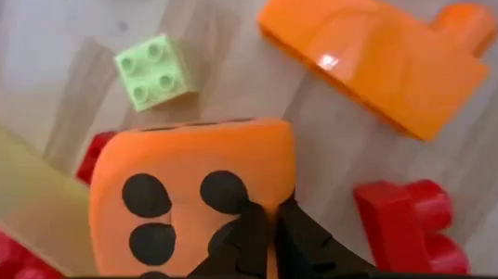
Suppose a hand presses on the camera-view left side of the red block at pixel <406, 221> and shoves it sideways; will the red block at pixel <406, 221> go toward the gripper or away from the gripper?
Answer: away from the gripper
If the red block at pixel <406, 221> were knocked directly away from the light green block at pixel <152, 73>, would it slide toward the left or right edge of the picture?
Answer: right
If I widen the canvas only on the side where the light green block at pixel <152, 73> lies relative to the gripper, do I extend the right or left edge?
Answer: left
